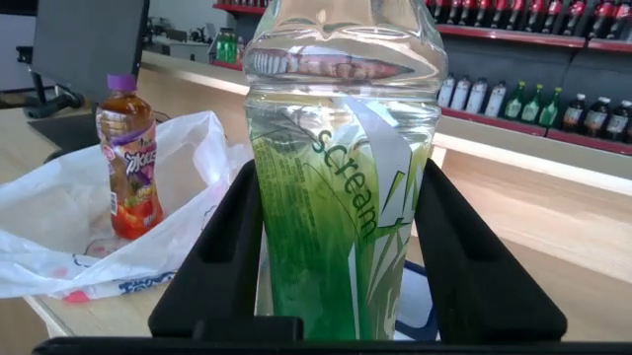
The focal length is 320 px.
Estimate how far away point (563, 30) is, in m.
1.585
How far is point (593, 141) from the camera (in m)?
1.491
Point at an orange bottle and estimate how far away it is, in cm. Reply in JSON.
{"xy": [125, 122], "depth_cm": 38.0}
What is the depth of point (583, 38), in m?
1.521
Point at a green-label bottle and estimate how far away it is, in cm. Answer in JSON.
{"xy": [514, 104], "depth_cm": 171.4}
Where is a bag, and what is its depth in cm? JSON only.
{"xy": [66, 260], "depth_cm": 35.9}
